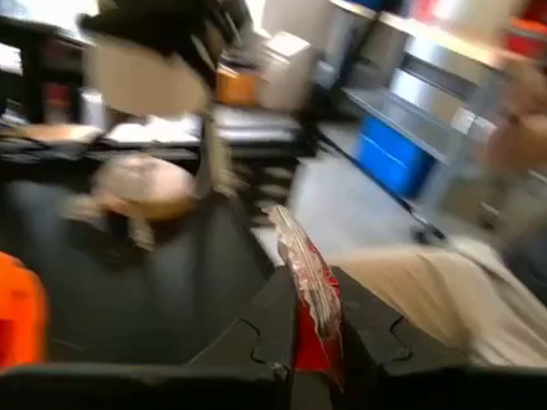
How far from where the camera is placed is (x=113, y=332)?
17.02 inches

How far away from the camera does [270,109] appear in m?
3.444

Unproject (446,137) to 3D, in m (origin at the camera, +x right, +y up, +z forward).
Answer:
(1.047, 0.409, 2.496)

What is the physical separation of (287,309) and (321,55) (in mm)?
3748

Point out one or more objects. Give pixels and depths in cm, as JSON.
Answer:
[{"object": "red candy packet", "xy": [302, 273], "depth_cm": 9.9}]

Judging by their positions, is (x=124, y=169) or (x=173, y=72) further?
(x=124, y=169)

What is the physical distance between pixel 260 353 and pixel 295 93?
354.6 centimetres

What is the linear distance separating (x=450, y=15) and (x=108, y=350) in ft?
8.136

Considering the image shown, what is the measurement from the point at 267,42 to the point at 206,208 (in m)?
2.882

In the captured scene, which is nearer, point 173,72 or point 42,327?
point 42,327

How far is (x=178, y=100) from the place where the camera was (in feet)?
1.662

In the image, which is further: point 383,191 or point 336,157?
point 336,157

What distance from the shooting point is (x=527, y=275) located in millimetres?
689

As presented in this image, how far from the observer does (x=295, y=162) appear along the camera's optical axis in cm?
87.0

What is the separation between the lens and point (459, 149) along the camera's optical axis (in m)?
2.279

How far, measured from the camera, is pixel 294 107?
3556 mm

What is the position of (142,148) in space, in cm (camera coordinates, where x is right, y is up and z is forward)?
(-25.1, 10.8, 75.9)

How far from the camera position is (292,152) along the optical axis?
872 millimetres
